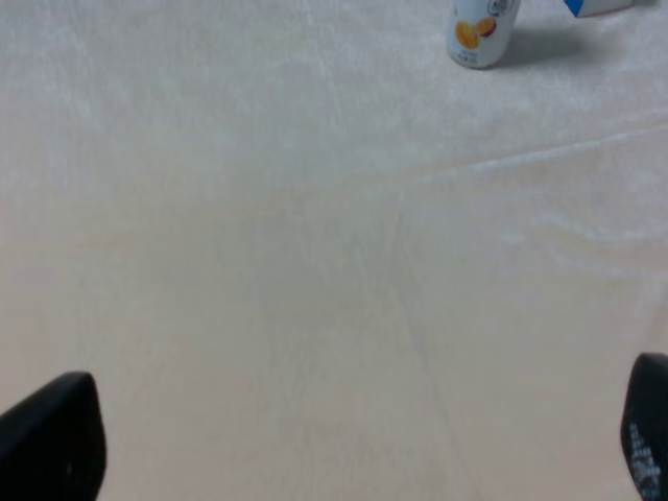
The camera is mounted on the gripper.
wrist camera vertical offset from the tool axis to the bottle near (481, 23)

up by 4.7 centimetres

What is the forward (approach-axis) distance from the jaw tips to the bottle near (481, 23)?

approximately 40.5 centimetres

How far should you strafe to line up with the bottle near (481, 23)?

right by 10.5 centimetres

